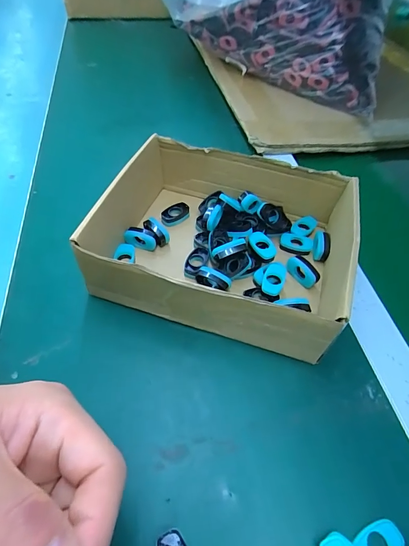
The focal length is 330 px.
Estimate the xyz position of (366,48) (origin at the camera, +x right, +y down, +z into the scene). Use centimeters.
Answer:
(23.6, -32.7, 48.3)

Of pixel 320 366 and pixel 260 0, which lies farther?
pixel 260 0

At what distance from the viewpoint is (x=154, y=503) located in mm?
205

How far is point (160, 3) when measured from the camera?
28.05 inches

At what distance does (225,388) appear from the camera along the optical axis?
0.811 ft

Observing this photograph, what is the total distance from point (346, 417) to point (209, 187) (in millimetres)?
263

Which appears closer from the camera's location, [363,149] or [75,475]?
[75,475]

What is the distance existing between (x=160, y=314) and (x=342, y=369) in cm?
15.5

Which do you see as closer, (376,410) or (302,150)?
(376,410)

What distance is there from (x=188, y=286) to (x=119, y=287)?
68mm

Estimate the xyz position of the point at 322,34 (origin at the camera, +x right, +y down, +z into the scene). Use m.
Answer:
(0.172, -0.348, 0.483)

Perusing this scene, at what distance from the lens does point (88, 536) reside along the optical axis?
11.0cm

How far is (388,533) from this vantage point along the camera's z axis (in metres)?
0.198

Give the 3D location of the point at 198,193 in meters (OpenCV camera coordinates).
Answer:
(-0.008, -0.093, 0.386)

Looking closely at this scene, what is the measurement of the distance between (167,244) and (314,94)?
384mm

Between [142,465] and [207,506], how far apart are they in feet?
0.157

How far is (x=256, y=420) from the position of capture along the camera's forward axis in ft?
0.775

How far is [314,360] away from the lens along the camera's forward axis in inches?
10.30

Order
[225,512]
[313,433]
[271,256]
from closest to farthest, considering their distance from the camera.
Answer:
[225,512] → [313,433] → [271,256]

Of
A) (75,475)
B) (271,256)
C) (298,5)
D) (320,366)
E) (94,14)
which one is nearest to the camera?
(75,475)

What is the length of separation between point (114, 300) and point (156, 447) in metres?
0.123

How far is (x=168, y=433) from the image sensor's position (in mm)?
229

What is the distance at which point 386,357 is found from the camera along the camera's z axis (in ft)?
0.898
